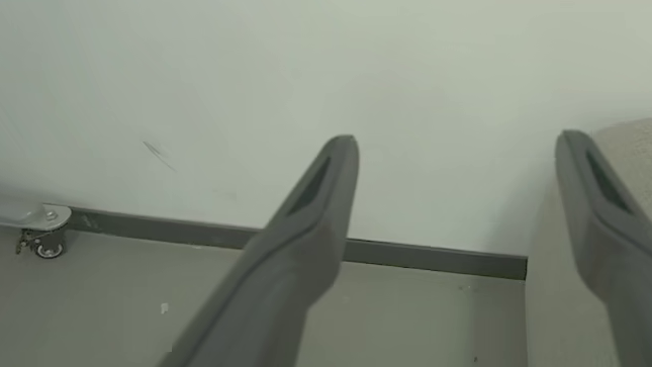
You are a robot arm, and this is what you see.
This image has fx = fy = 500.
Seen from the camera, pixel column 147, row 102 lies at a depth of 671 mm.
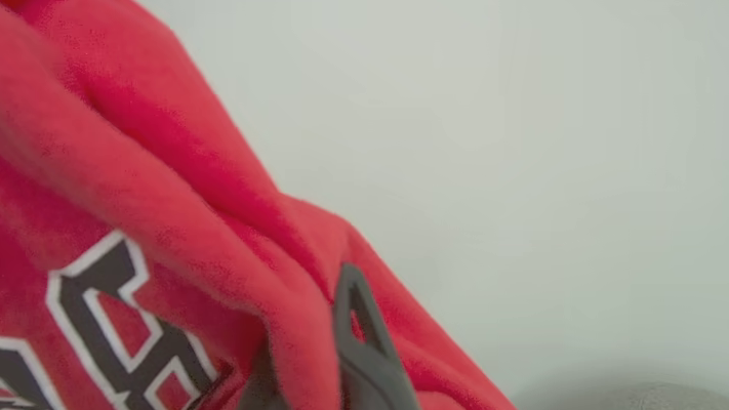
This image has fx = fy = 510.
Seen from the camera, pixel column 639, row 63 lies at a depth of 404 mm.
